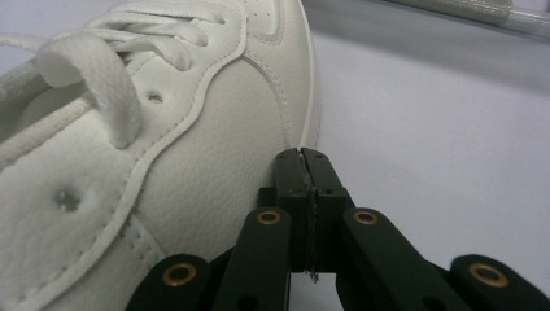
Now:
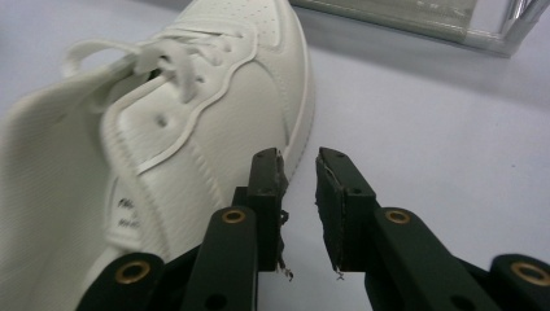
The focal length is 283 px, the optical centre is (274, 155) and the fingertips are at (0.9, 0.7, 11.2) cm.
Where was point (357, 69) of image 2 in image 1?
[372, 60]
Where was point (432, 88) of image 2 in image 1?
[466, 85]
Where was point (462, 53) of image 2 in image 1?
[502, 39]
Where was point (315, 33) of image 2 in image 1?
[318, 13]
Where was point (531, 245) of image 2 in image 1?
out of view
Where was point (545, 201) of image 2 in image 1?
out of view
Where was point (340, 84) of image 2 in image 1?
[352, 80]
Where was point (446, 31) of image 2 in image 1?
[483, 11]
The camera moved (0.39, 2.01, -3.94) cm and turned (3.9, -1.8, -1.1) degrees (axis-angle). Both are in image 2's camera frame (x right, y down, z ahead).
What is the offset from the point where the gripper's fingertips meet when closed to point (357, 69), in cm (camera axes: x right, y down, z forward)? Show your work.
In image 1: (372, 60)
Lens distortion: small
Without the rotation = (372, 60) rotated by (-3.9, 1.8, 1.1) degrees = (382, 82)
Parallax in x = 382 - 357 = 25 px
Pixels from centre = 382 - 274 = 108 px
Depth = (focal length · move right - pixels from centre · move ahead) / parallax = (283 · 0.39 - 108 · (-3.94)) / 25 = (110.37 - (-425.52)) / 25 = 535.89 / 25 = 21.4 cm
Right of the camera = (x - centre x) · depth / focal length = (357 - 274) · 21.4 / 283 = 6.3 cm
Down from the camera = (y - centre y) · depth / focal length = (69 - 155) · 21.4 / 283 = -6.5 cm
Offset = (right, down, depth) - fingertips = (6.3, -6.5, 21.4) - (0.9, 0.7, 11.2) = (5.4, -7.2, 10.2) cm
Is that point where the fingertips would close? no
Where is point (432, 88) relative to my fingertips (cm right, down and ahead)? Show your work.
In image 1: (466, 85)
Lens distortion: small
Without the rotation = (466, 85) rotated by (-3.9, 1.8, 1.1) degrees = (478, 108)
Parallax in x = 478 - 432 = 46 px
Pixels from centre = 478 - 274 = 204 px
Depth = (focal length · move right - pixels from centre · move ahead) / parallax = (283 · 0.39 - 204 · (-3.94)) / 46 = (110.37 - (-803.76)) / 46 = 914.13 / 46 = 19.9 cm
Right of the camera = (x - centre x) · depth / focal length = (432 - 274) · 19.9 / 283 = 11.1 cm
Down from the camera = (y - centre y) · depth / focal length = (88 - 155) · 19.9 / 283 = -4.7 cm
Offset = (right, down, depth) - fingertips = (11.1, -4.7, 19.9) - (0.9, 0.7, 11.2) = (10.2, -5.4, 8.7) cm
Is that point where the fingertips would close? no
